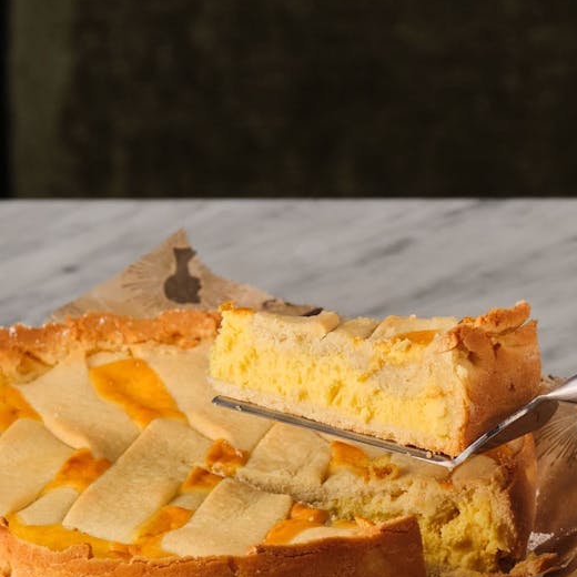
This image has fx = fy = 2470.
Input: Give the true size of the cake at pixel <382, 371> along its longest axis.
A. 5.3 inches
B. 3.5 inches
C. 2.4 inches
Output: A.
Input: Need depth of the cake at pixel <382, 371> from the camera.
A. 39.7 inches
B. 71.4 inches
C. 128.2 inches
Output: A.
